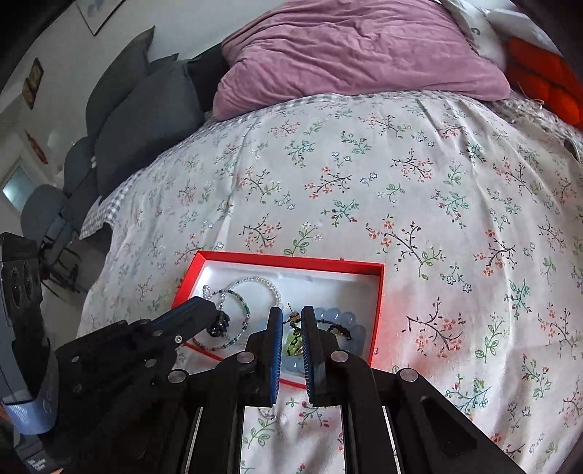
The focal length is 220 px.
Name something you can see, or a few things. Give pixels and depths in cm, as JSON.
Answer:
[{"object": "small green earring", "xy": [293, 319], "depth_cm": 16.8}]

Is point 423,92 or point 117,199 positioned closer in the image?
point 423,92

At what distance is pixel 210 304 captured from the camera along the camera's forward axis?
0.489 ft

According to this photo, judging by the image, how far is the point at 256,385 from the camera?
70 millimetres

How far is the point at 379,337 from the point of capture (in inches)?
6.72

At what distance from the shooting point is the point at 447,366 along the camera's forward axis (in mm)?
130

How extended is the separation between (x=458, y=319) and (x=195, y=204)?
410 mm

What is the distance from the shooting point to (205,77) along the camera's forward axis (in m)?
0.595

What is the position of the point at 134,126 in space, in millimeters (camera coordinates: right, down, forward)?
(-579, -475, 567)

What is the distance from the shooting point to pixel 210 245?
0.287 m

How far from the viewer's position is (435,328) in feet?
0.508

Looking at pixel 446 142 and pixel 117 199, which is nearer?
pixel 446 142

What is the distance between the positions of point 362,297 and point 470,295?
0.358 ft

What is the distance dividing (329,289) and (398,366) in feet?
0.287

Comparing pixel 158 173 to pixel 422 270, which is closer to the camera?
pixel 422 270

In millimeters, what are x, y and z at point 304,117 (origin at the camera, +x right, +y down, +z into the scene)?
(20, -242, 337)

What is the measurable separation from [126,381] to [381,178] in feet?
0.985

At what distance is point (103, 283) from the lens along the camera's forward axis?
39.4 centimetres
